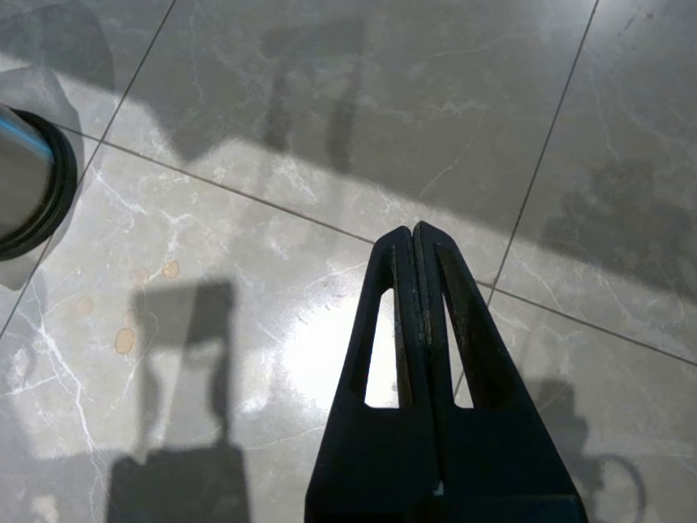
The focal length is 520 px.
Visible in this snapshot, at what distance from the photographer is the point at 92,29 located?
31.72 inches

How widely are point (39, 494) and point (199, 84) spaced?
589 mm

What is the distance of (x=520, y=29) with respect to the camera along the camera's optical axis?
2.368ft

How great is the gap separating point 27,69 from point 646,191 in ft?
2.962

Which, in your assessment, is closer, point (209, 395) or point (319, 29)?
point (209, 395)

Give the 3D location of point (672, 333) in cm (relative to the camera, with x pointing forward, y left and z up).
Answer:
(61.4, -39.5, -8.8)

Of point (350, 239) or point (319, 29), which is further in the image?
point (319, 29)

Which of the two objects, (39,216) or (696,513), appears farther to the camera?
(39,216)

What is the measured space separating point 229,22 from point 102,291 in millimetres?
428

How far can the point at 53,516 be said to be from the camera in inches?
26.29

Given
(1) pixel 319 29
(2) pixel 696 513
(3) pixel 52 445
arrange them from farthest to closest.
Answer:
1. (1) pixel 319 29
2. (3) pixel 52 445
3. (2) pixel 696 513

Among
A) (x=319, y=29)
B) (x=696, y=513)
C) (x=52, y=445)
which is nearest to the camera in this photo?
(x=696, y=513)

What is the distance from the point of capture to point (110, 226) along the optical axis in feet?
2.427

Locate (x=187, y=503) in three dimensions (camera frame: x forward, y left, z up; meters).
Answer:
(0.649, 0.198, -0.299)

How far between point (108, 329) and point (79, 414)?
0.114 meters

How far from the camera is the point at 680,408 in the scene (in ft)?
1.953

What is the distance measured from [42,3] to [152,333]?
55.4cm

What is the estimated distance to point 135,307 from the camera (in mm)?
712

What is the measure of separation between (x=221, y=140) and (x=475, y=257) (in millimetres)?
386

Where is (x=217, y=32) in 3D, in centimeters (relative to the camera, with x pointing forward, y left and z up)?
(77.9, 19.3, 33.8)

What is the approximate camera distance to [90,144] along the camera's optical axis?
76.8 cm

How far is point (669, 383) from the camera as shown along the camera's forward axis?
60.3cm

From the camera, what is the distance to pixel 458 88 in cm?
71.6
